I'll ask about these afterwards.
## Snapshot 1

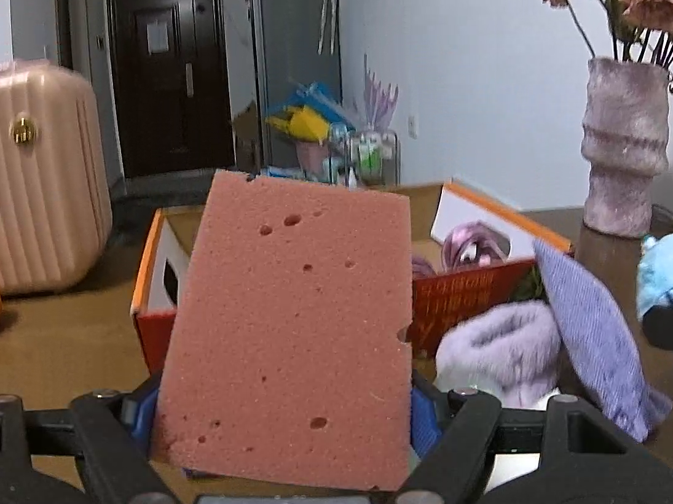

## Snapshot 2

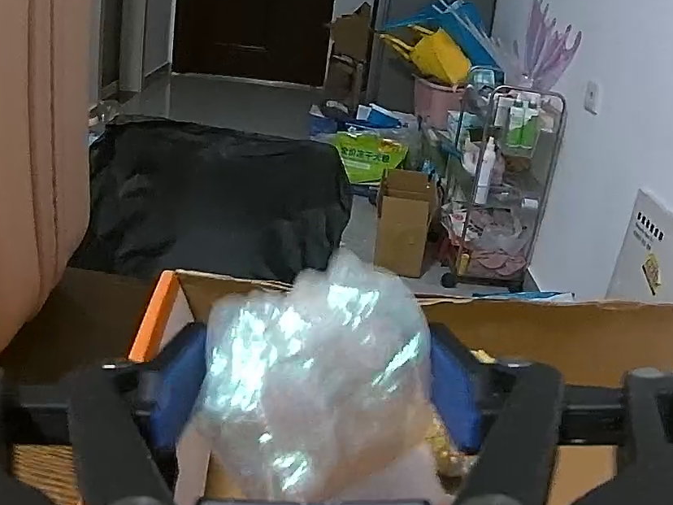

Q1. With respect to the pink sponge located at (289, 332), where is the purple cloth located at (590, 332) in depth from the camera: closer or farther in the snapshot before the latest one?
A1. farther

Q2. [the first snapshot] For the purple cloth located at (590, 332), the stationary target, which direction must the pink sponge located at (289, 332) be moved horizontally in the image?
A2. right

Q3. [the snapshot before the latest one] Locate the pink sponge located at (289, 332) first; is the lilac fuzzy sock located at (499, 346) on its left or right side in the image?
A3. right

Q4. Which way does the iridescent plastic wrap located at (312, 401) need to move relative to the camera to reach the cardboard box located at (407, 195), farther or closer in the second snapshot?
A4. farther

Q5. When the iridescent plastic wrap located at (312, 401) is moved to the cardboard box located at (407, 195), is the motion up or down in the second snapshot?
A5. up

